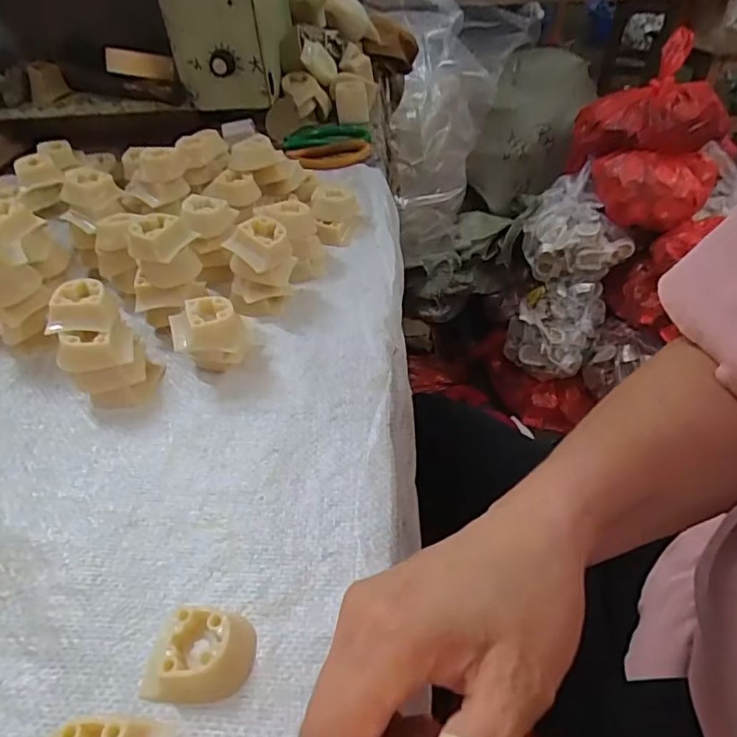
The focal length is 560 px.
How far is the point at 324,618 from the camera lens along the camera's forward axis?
26.2cm

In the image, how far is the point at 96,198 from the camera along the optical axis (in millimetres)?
457

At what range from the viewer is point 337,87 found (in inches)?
27.38

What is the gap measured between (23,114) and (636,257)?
109.7cm

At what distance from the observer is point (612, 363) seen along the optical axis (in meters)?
1.177

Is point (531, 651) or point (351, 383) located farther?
point (351, 383)

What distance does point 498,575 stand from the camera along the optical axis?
17.8 centimetres

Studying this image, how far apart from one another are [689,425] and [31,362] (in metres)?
0.420

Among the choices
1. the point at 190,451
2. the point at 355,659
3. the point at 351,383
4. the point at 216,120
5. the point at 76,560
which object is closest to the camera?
the point at 355,659

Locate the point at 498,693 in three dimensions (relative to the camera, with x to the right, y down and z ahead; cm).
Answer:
(3.6, 9.1, 15.7)

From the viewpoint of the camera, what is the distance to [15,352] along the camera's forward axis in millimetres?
415

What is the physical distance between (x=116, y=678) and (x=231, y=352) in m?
0.190

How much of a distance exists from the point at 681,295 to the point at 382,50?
0.698m

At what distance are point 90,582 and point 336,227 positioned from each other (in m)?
0.337

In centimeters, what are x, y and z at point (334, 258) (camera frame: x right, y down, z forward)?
(-2.9, -9.3, 47.9)

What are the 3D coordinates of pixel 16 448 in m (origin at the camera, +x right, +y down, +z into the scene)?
(-0.220, 0.050, 0.349)

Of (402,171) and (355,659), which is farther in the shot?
(402,171)

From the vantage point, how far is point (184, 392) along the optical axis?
0.376 meters

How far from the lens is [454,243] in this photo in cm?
118.7

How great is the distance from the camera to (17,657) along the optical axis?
255 mm

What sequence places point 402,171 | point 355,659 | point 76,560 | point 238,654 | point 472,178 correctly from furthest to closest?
point 472,178, point 402,171, point 76,560, point 238,654, point 355,659

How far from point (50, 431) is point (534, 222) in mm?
1091

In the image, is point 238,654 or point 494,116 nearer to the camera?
point 238,654
